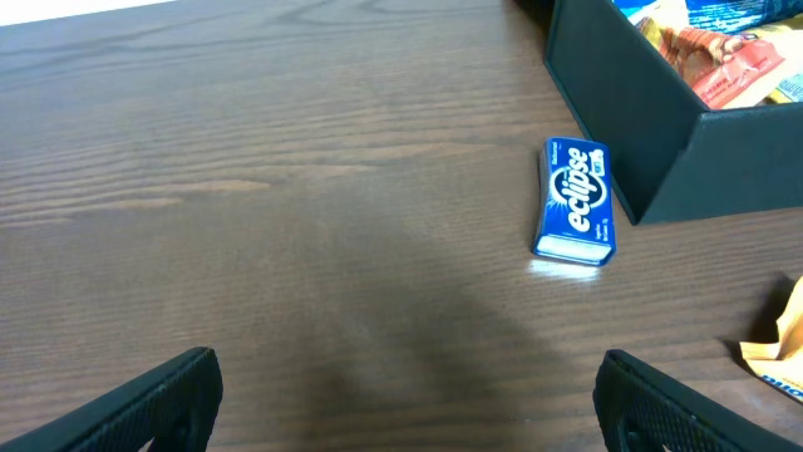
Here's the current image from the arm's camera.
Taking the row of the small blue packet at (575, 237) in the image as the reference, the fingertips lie below it.
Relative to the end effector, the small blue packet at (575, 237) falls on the right.
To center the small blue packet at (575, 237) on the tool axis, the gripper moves 8.8 cm right and 2.5 cm down.
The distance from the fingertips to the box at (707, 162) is 19.1 cm.
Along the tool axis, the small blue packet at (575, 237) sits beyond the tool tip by 11.5 cm.
